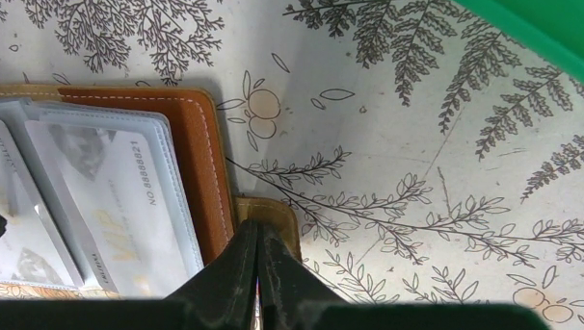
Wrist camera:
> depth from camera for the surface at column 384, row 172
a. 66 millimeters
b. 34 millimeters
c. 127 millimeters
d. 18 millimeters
c
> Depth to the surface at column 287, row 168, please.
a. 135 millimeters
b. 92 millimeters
a
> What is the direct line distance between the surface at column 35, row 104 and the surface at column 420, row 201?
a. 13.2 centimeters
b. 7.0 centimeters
a
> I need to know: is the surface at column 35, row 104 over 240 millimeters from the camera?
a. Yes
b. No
b
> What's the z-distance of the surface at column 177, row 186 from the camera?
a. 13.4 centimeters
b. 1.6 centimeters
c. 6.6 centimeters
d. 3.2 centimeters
a
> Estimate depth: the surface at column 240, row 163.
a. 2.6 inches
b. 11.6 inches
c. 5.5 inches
c
